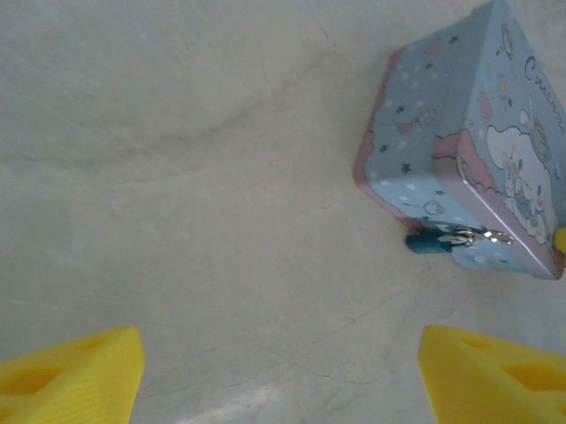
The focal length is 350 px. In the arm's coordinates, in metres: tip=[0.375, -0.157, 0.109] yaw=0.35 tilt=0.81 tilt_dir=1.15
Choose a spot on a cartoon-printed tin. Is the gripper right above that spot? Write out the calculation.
Cartoon-printed tin: at (462, 147)
Where the gripper would land: (168, 301)
Offset right in the image ~ 0.127 m
Offset up in the image ~ 0.077 m
Image right, in the arm's axes = (cos(yaw), sin(yaw)) = (cos(0.35), sin(0.35)) = (0.939, 0.343)
Image up, in the arm's axes = (-sin(yaw), cos(yaw)) = (-0.343, 0.939)
Move = offset right * image right + offset up * image up = 0.127 * (0.939, 0.343) + 0.077 * (-0.343, 0.939) = (0.093, 0.116) m
New position = tip + move = (0.375, -0.157) + (0.093, 0.116) = (0.468, -0.041) m
Distance to move = sqrt(0.093**2 + 0.116**2) = 0.149 m
Lined up (within 0.02 m)? 0.149 >= 0.02, so no
